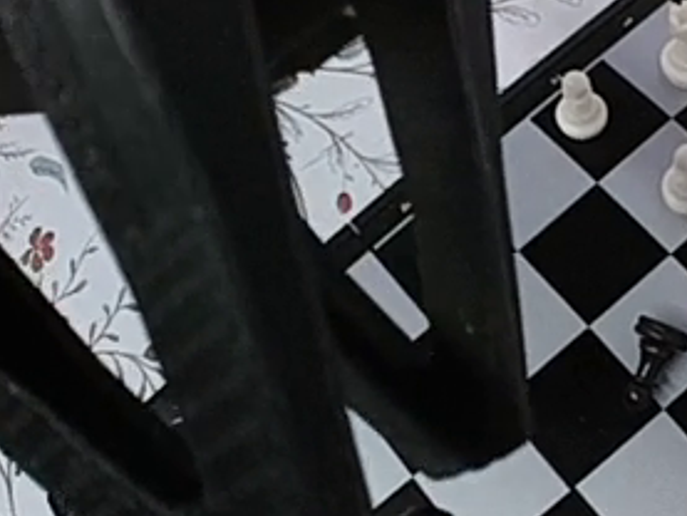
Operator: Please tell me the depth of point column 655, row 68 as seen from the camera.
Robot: Around 0.248 metres
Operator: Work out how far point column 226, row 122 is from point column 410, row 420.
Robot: Around 0.057 metres
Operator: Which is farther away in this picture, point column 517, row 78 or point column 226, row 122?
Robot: Point column 517, row 78
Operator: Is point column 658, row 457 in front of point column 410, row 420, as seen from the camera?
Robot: No
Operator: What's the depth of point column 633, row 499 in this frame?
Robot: Around 0.206 metres
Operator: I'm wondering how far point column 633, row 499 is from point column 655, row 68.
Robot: Around 0.132 metres
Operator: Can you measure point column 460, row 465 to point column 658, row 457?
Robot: Around 0.128 metres
